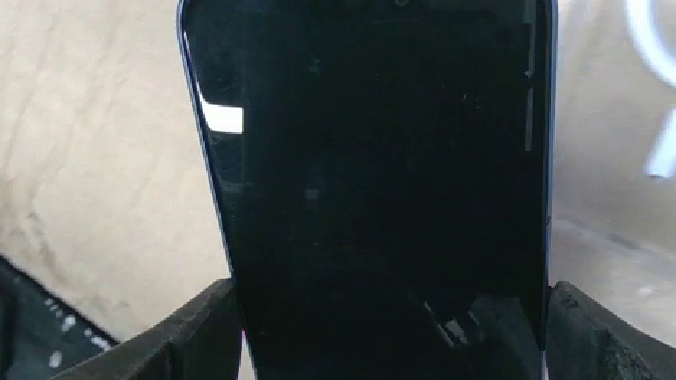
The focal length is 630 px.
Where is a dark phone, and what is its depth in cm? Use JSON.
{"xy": [385, 220], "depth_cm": 13.3}
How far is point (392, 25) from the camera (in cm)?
11.6
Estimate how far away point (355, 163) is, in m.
0.13
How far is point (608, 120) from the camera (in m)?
0.18
